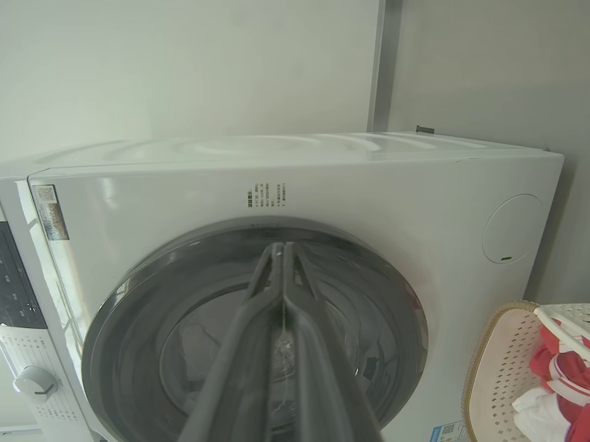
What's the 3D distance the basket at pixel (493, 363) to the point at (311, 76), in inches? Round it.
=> approx. 33 inches
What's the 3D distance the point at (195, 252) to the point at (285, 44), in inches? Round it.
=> approx. 29 inches
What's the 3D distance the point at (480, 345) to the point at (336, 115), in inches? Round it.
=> approx. 30 inches
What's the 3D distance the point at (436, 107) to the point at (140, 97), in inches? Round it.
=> approx. 31 inches
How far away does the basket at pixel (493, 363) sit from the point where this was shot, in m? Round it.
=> approx. 0.44 meters
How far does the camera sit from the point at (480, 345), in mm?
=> approx. 430 millimeters
